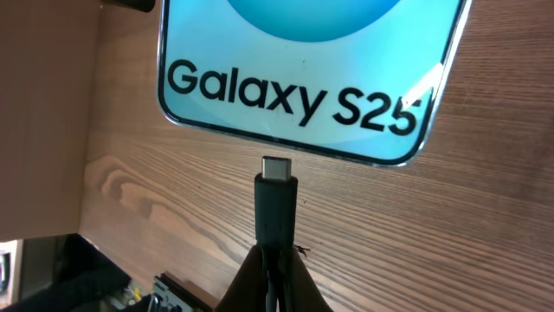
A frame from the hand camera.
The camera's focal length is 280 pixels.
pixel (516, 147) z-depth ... 23.7 cm
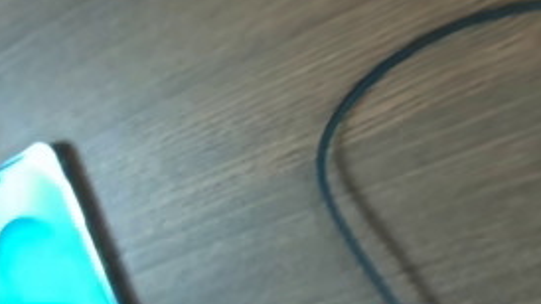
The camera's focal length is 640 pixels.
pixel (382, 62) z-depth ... 26.4 cm
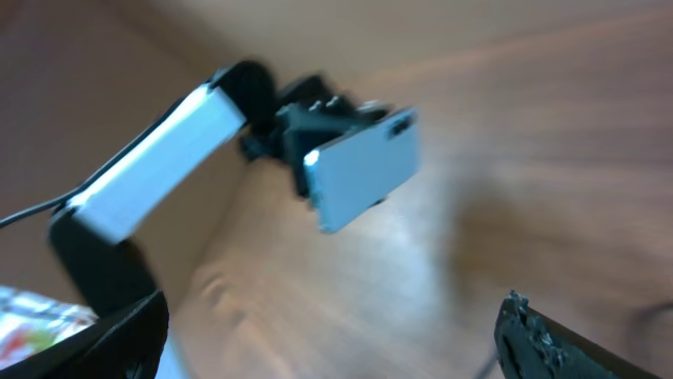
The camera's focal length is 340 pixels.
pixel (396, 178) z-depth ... 34.2 cm
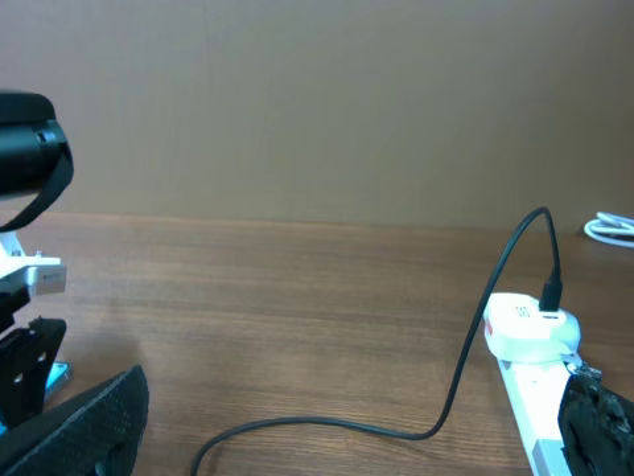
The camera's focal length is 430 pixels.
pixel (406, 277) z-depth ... 49.7 cm
